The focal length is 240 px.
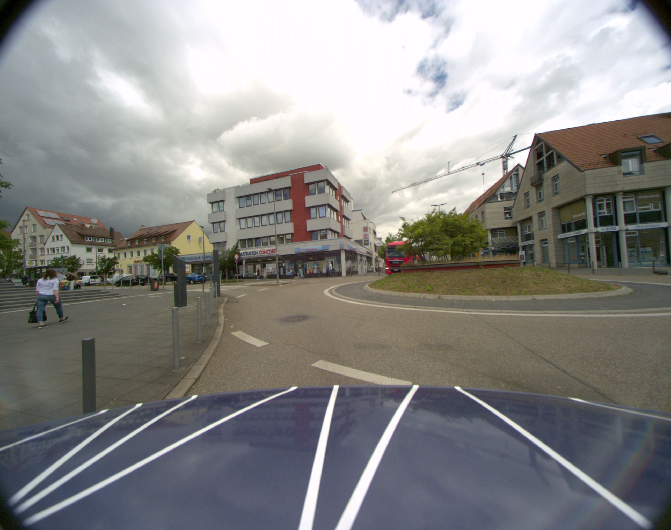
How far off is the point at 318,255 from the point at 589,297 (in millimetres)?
26459

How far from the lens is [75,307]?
37.9ft

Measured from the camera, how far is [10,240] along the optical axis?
44.9 feet

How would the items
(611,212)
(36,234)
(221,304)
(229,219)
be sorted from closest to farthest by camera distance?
(221,304)
(611,212)
(229,219)
(36,234)

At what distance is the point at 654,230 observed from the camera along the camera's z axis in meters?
23.8

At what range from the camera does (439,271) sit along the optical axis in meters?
12.9

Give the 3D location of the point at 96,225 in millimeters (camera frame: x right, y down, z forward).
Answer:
(-63675, -11052, 62455)

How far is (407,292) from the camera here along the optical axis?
36.1ft

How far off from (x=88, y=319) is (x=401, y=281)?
13392mm

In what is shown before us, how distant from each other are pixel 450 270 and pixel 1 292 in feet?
77.6

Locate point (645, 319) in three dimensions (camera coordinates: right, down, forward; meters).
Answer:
(7.65, 1.28, 5.84)

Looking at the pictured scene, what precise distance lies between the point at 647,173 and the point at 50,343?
3938 cm

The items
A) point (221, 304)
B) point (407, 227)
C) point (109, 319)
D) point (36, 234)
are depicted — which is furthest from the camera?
point (36, 234)

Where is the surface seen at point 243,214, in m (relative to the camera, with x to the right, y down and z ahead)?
(-15.51, -8.72, 39.07)

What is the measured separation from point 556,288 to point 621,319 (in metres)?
3.65

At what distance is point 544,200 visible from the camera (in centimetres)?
2812

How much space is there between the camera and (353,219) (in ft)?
177

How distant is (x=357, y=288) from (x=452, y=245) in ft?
21.3

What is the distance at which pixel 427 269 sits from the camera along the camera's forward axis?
13392 millimetres

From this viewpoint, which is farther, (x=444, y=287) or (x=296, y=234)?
(x=296, y=234)

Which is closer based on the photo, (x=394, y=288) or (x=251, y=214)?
(x=394, y=288)

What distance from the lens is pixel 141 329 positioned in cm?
684

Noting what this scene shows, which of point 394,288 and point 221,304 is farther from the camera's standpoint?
point 394,288
